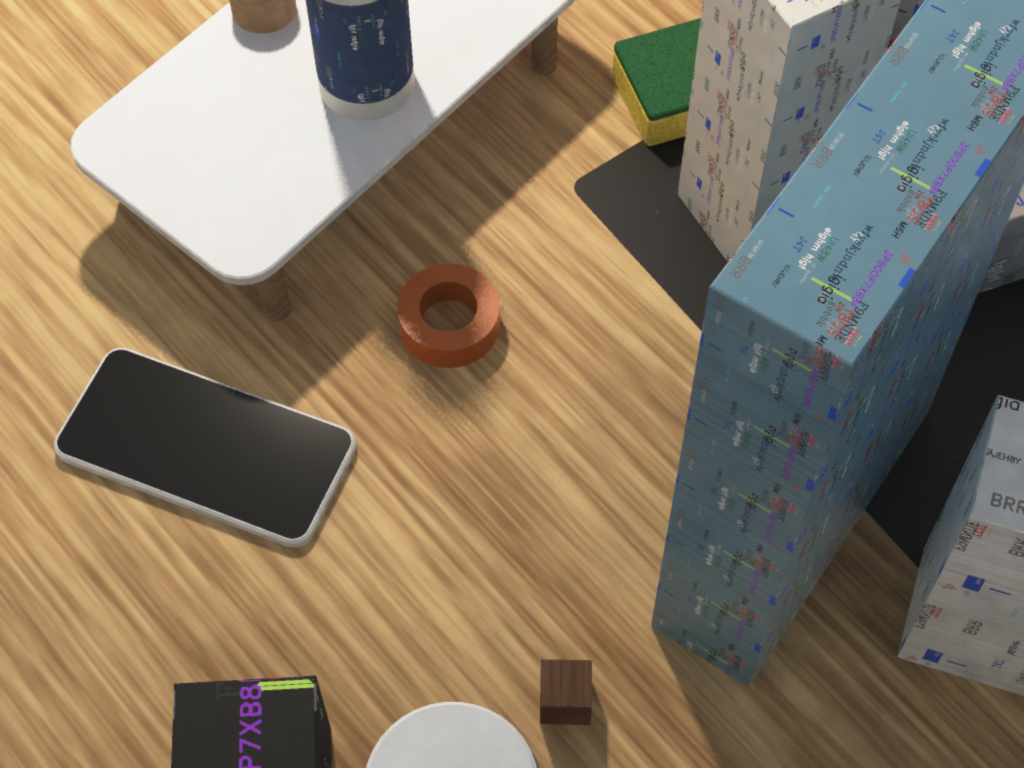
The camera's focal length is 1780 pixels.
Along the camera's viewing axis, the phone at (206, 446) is 945 mm out.
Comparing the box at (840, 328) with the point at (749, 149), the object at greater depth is the point at (749, 149).
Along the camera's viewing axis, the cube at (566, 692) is 860 mm out.
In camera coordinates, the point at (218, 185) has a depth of 957 mm.
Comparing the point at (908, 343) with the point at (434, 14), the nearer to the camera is the point at (908, 343).
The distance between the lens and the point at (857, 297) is 622 mm.
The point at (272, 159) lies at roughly 966 mm from the camera.
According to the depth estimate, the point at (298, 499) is 930 mm from the camera.
